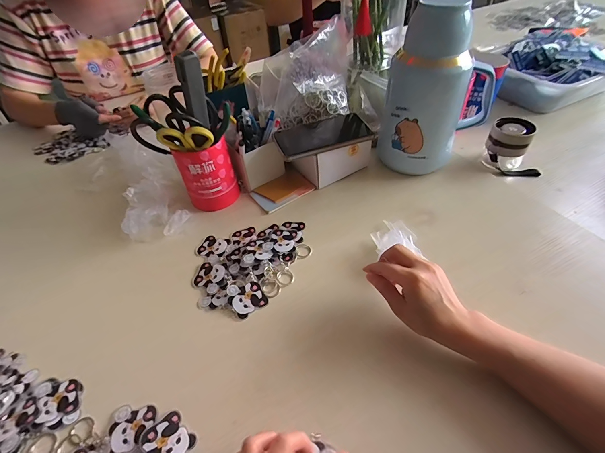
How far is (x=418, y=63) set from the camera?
1.513ft

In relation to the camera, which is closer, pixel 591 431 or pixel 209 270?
pixel 591 431

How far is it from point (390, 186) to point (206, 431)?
1.480 feet

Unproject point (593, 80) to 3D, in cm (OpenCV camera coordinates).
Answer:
(61.0, -30.6, 65.1)

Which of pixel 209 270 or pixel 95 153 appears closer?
pixel 209 270

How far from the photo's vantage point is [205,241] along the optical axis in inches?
19.71

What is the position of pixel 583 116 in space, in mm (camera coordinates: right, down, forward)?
(633, -249, 700)

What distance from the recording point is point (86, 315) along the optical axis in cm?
43.6

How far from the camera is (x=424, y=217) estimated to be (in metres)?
0.498

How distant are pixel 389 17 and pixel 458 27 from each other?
7.37 inches

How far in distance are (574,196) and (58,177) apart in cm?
97.6

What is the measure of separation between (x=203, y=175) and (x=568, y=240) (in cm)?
56.1

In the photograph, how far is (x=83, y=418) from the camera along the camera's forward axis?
336 mm

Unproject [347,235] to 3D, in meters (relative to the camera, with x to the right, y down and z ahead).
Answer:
(0.072, 0.014, 0.495)

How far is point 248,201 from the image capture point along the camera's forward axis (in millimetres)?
562

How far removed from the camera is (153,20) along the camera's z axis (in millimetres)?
832

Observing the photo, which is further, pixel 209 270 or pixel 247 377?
pixel 209 270

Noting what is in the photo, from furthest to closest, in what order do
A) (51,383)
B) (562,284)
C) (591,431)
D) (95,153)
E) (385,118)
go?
(95,153) → (385,118) → (562,284) → (51,383) → (591,431)

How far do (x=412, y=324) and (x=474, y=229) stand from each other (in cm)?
25.6

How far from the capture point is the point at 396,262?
363 mm

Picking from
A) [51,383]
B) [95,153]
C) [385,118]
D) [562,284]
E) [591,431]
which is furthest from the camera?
[95,153]

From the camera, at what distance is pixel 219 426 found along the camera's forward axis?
32.6 centimetres

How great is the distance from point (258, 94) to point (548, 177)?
20.82 inches
